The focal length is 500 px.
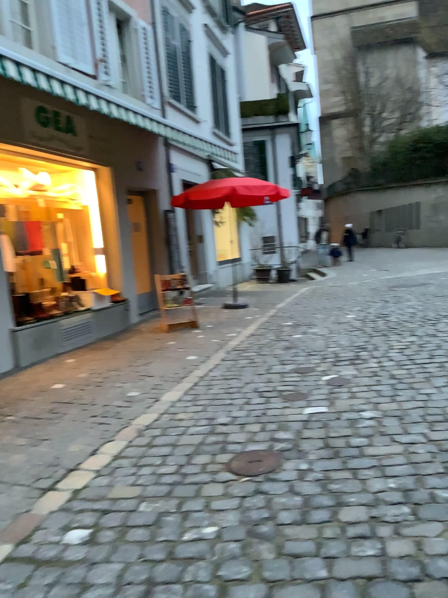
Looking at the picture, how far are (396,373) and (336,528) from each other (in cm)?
214

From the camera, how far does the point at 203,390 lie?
4.12m

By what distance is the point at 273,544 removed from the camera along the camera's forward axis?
2021mm

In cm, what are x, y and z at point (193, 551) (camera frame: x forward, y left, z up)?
(204, 12, -106)

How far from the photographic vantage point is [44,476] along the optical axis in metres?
2.85

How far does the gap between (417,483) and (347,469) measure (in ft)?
1.14

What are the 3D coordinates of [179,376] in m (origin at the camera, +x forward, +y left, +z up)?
(4.54, 0.40, -0.76)

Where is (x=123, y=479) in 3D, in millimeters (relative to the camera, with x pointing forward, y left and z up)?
(2750, 550, -1032)

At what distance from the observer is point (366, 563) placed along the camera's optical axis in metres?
1.84

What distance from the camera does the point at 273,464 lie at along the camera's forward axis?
2.70 meters

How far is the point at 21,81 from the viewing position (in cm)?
359

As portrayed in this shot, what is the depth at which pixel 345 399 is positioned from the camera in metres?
3.56

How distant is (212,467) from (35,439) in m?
1.35

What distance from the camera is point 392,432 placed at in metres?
2.92

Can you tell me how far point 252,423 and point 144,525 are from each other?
3.98ft

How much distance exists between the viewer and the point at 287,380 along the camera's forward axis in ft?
13.6

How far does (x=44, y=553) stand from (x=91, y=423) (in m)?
1.45
